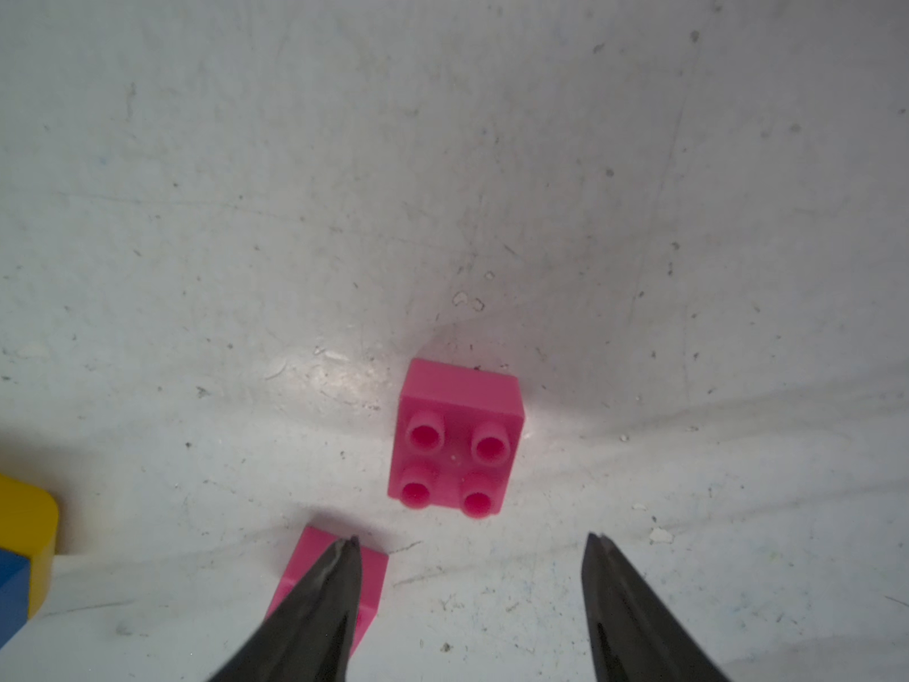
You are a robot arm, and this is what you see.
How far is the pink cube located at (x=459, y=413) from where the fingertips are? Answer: about 3.4 centimetres
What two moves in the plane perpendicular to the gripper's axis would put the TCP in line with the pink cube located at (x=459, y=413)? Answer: left: 0.4 centimetres, then up: 3.1 centimetres
